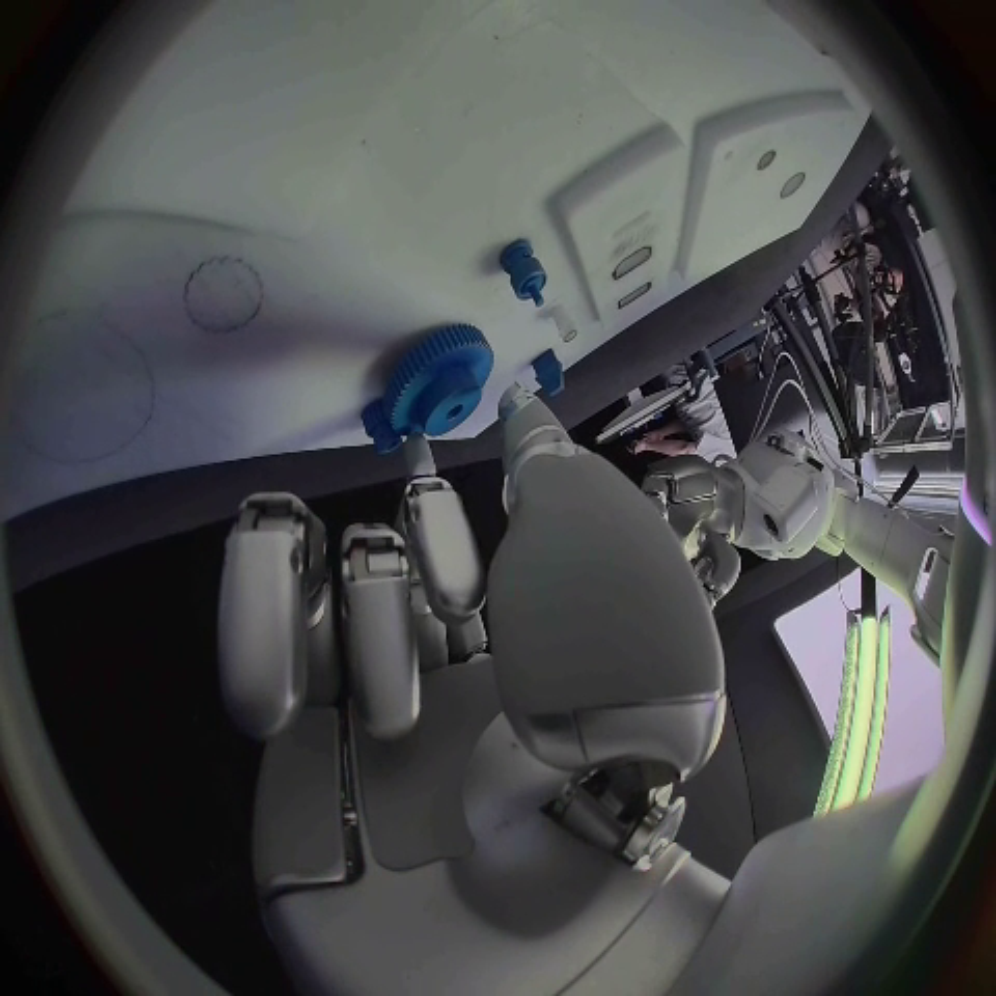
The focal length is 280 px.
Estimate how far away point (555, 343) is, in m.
0.185
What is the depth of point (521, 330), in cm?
15.3
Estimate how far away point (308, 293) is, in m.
0.067
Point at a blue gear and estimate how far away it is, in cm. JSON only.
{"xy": [434, 389], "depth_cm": 12.7}
